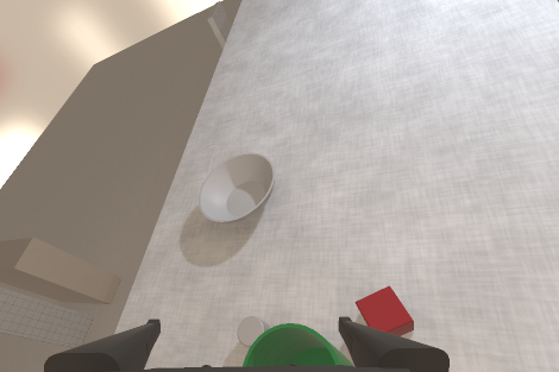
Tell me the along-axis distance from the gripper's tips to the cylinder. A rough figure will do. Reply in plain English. About 0.12 m.
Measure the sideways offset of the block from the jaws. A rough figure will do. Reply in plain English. Probably 0.12 m to the right.
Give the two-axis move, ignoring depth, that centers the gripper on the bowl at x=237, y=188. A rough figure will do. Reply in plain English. Move the gripper 0.02 m to the left and 0.06 m up.
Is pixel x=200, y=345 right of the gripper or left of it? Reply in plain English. Left for pixel x=200, y=345.
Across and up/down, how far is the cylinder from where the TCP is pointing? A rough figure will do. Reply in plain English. Shift it 0.00 m to the right and 0.08 m down.
